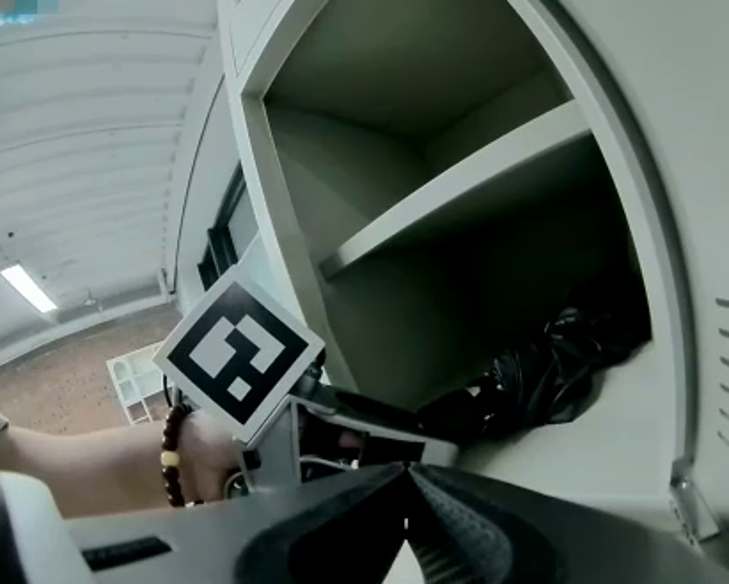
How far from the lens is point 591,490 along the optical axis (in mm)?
91

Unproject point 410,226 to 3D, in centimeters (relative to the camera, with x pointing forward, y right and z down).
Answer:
(21.9, 3.7, -5.5)

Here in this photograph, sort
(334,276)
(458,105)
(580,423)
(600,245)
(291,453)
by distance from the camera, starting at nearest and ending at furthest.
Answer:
1. (291,453)
2. (580,423)
3. (334,276)
4. (600,245)
5. (458,105)

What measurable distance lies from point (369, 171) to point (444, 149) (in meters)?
0.23

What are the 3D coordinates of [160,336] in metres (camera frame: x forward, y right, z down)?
(3.478, -2.980, 0.549)

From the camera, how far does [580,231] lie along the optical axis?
1.199 feet

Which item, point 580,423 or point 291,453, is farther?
point 580,423

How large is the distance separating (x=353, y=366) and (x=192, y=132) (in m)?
2.35

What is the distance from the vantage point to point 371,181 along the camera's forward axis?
1.320 ft

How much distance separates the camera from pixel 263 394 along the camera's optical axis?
0.12 meters

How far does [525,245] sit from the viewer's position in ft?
1.45

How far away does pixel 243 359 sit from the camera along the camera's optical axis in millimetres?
122

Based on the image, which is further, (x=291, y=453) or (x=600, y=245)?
(x=600, y=245)

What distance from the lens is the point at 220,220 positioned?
9.011 feet

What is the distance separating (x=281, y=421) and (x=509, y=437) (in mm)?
177

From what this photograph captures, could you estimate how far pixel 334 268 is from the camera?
0.943ft

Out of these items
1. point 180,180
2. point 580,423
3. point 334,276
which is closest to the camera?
point 580,423

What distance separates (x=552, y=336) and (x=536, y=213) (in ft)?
1.00

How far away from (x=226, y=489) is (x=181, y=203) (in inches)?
116.27

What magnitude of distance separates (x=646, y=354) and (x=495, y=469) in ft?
0.70

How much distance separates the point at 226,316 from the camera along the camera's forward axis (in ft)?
0.42

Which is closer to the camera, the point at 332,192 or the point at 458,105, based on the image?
the point at 332,192

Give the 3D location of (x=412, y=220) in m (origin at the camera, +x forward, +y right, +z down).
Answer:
(0.211, 0.037, -0.057)
